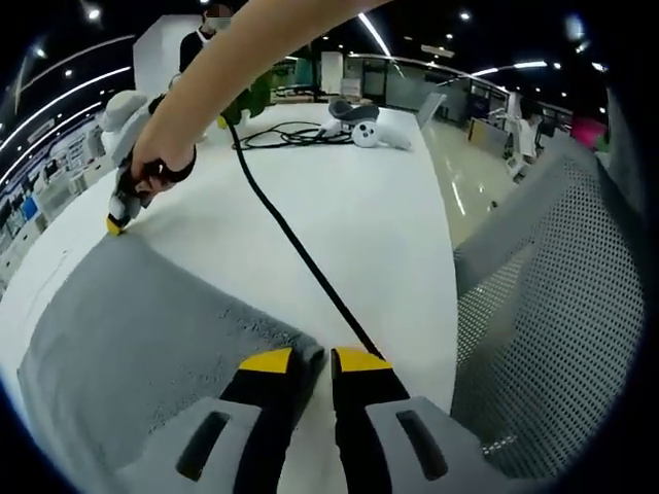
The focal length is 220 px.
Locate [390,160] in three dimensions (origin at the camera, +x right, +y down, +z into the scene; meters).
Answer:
(0.130, -0.174, 0.381)

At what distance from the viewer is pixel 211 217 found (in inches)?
9.39

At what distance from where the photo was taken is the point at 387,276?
0.173m

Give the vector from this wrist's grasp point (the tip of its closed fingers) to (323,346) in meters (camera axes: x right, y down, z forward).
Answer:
(0.003, 0.010, 0.005)

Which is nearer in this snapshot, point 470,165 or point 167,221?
point 167,221

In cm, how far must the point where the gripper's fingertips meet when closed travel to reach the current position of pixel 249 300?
6.3

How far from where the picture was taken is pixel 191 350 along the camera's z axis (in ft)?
0.370

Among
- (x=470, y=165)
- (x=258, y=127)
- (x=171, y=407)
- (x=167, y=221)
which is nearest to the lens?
(x=171, y=407)

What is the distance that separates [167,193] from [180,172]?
173 millimetres

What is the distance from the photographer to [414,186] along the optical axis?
0.976ft

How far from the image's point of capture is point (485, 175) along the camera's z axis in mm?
2524

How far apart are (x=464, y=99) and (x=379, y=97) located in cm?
251.5

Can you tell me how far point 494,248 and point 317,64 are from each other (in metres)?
1.897

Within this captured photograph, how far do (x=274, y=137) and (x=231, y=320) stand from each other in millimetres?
515

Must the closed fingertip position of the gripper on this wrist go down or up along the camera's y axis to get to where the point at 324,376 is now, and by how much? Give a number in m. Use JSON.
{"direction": "down", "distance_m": 0.023}

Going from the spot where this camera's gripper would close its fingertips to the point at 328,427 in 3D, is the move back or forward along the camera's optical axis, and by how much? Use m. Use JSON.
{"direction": "back", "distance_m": 0.033}

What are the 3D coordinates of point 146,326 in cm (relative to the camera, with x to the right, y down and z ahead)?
(-14.2, 6.1, 12.4)

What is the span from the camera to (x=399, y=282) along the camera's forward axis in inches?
6.58

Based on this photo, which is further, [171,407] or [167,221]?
[167,221]

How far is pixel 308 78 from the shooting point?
4.386ft

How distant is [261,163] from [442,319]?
0.371 metres

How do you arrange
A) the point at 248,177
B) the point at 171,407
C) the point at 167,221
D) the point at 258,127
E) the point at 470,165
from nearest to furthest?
the point at 171,407 < the point at 167,221 < the point at 248,177 < the point at 258,127 < the point at 470,165

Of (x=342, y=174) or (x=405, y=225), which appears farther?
(x=342, y=174)

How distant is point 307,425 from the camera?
0.301 feet

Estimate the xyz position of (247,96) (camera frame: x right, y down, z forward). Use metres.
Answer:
(-0.184, -0.375, 0.410)

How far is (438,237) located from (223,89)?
0.238 metres

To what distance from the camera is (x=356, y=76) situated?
4747 mm
